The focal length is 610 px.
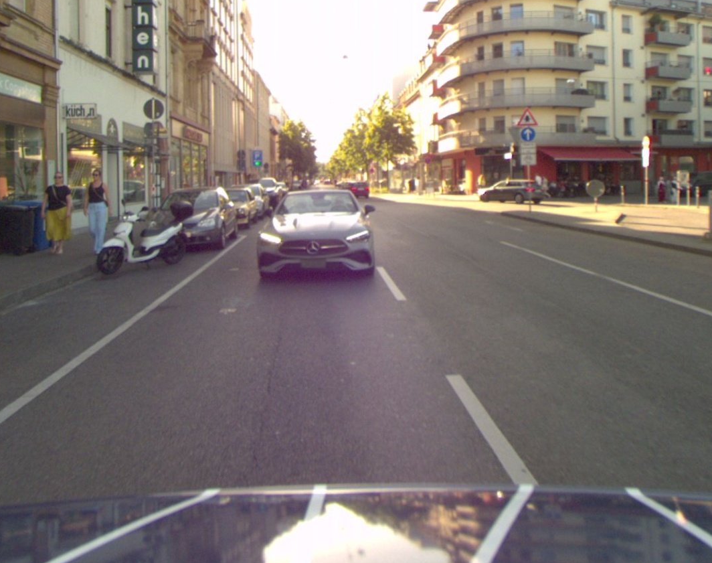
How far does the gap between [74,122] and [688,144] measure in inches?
2029

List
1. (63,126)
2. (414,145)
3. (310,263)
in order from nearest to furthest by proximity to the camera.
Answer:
(310,263) → (63,126) → (414,145)

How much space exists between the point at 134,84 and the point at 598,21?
1585 inches

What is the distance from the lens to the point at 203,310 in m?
8.14

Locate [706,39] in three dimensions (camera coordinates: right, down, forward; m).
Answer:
(31.01, -21.49, 53.05)

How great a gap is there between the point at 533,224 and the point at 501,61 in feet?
86.4

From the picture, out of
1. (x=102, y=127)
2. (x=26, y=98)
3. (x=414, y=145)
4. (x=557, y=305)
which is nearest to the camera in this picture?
(x=557, y=305)

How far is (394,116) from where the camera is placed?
210 ft

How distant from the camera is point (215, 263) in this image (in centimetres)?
1285

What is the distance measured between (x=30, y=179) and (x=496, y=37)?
39532 mm

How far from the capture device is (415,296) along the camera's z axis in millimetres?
8815

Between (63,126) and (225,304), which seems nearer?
(225,304)

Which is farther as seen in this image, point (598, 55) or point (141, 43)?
point (598, 55)

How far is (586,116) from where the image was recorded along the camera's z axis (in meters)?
47.1

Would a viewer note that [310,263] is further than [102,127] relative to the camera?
No

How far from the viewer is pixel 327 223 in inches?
411

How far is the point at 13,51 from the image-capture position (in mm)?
12055

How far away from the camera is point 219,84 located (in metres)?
38.9

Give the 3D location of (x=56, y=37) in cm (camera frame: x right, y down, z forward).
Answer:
(-761, -614, 1424)

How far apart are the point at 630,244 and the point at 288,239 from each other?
32.4 ft

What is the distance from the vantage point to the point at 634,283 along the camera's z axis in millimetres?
9859

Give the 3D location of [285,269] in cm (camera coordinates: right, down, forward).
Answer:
(-109, -22, 923)

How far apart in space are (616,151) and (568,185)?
6.81 m
